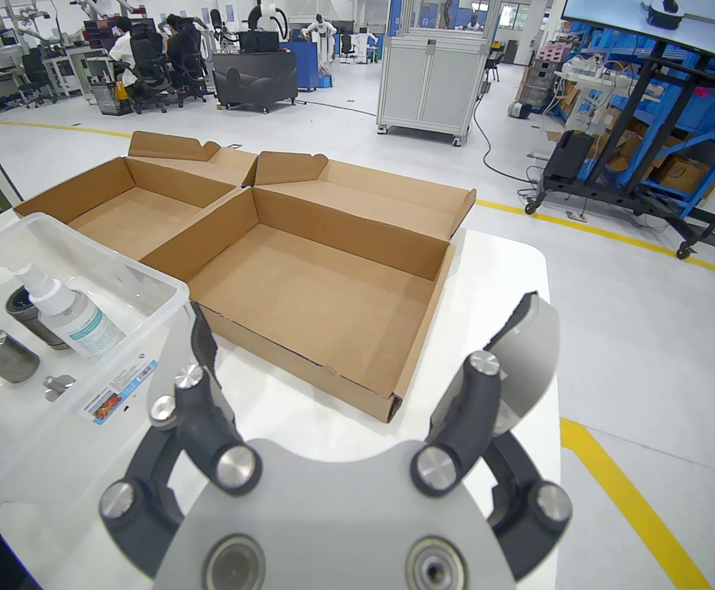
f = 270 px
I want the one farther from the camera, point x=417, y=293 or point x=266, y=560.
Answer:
point x=417, y=293
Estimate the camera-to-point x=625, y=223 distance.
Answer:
169.4 cm
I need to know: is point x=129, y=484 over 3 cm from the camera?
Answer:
yep
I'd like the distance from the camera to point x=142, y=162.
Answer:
50.2 cm
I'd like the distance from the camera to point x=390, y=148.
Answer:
257.0 cm
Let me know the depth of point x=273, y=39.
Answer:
340.4 cm
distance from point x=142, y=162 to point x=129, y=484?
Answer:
62.0 cm
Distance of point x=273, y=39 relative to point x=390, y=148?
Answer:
250.9 cm
